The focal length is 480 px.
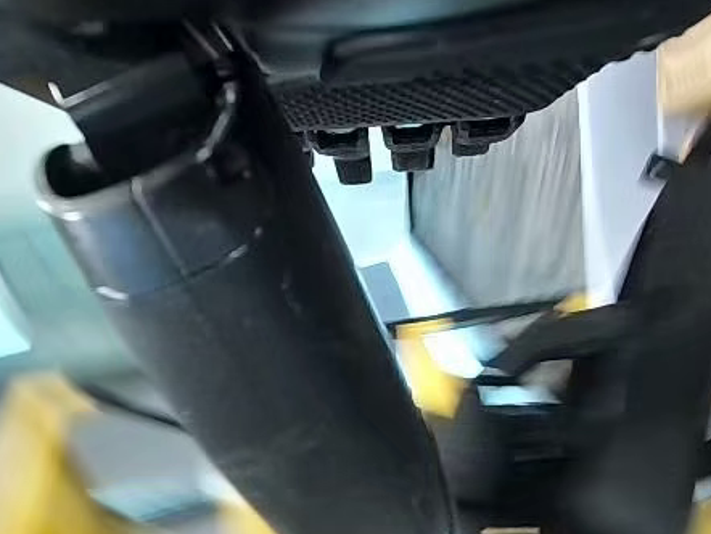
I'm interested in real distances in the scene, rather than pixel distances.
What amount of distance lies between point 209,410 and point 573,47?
0.229 feet

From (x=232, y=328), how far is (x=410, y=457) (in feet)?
0.144

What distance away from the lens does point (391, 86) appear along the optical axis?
7.6 centimetres

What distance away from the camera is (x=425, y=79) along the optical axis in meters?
0.071

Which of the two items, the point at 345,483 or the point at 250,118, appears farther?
the point at 345,483

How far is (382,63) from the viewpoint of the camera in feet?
0.204

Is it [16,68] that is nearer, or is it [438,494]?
[16,68]

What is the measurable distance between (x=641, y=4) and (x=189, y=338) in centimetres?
6.7

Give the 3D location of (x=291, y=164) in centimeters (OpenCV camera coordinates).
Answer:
(-0.8, -1.3, 6.4)

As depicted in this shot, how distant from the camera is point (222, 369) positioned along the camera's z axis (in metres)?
0.066

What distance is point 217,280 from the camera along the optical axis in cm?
6.1

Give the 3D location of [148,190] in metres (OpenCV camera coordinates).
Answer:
(-0.023, -0.008, 0.055)

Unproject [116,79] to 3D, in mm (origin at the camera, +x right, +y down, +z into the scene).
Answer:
(-25, -20, 53)

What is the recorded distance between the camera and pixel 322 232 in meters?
0.069

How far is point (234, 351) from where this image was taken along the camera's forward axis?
0.214ft

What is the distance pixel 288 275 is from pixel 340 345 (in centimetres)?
1.4

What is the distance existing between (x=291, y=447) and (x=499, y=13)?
0.216 feet

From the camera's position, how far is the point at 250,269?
6.1cm

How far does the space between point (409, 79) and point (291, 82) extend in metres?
0.017

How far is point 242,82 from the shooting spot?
0.187 feet
